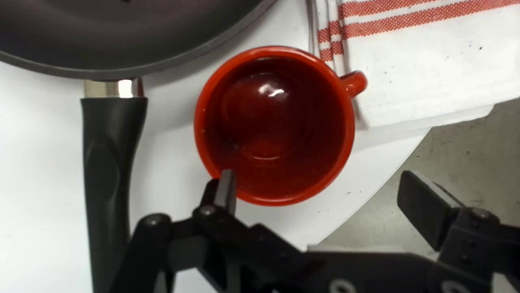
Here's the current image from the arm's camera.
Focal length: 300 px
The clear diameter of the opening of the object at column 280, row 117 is 8.3 cm.
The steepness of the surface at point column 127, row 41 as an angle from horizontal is 42°.
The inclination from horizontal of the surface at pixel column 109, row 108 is 15°.
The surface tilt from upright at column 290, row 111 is 82°.
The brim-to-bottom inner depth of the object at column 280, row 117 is 7.4 cm.
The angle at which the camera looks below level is 79°.
